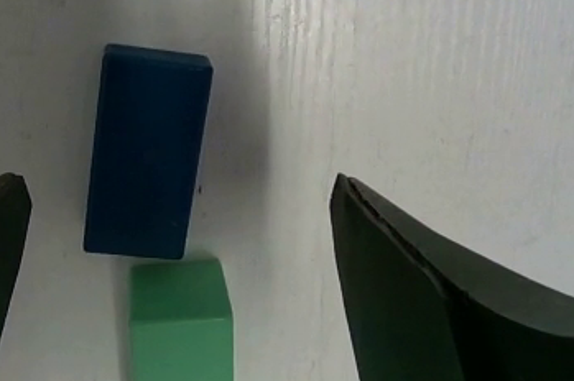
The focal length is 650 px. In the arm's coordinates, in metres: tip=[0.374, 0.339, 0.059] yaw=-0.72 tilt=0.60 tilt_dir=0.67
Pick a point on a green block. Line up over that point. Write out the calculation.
Green block: at (181, 327)
Going straight down, the gripper lands at: (169, 146)
Gap right in the picture: about 0.002 m
Gap up in the picture: about -0.049 m
Picture right, in the arm's axes = (cos(yaw), sin(yaw)) = (cos(-0.72), sin(-0.72)) = (0.752, -0.659)
Picture up, in the arm's axes = (-sin(yaw), cos(yaw)) = (0.659, 0.752)
Move = gap right * picture right + gap up * picture up = 0.002 * (0.752, -0.659) + (-0.049) * (0.659, 0.752) = (-0.031, -0.038) m
Target = tip + move = (0.374, 0.339) + (-0.031, -0.038) = (0.343, 0.301) m
Length of the move = sqrt((-0.031)^2 + (-0.038)^2) = 0.049 m
Lined up before the move (within 0.02 m)? 0.049 >= 0.02, so no
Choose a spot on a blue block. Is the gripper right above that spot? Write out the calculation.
Blue block: at (152, 105)
Going straight down, the gripper lands at: (169, 146)
Gap right in the picture: about -0.005 m
Gap up in the picture: about 0.012 m
Picture right, in the arm's axes = (cos(yaw), sin(yaw)) = (cos(-0.72), sin(-0.72)) = (0.752, -0.659)
Picture up, in the arm's axes = (-sin(yaw), cos(yaw)) = (0.659, 0.752)
Move = gap right * picture right + gap up * picture up = -0.005 * (0.752, -0.659) + 0.012 * (0.659, 0.752) = (0.004, 0.012) m
Target = tip + move = (0.374, 0.339) + (0.004, 0.012) = (0.378, 0.351) m
Length of the move = sqrt(0.004^2 + 0.012^2) = 0.013 m
Lined up (within 0.02 m)? 0.013 < 0.02, so yes
